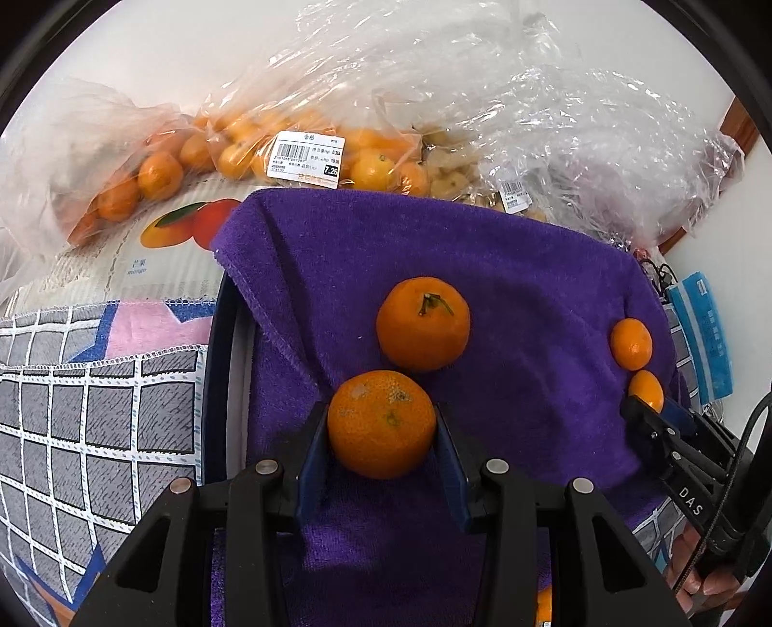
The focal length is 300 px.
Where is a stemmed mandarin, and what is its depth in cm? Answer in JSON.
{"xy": [423, 322], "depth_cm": 11.8}
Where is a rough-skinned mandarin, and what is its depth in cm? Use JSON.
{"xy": [381, 422], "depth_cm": 9.5}
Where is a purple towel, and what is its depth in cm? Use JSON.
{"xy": [482, 270], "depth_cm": 17.9}
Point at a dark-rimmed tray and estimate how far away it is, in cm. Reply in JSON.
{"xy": [217, 386], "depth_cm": 10.1}
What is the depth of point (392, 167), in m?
0.18
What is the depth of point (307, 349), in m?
0.14
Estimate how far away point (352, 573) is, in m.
0.10
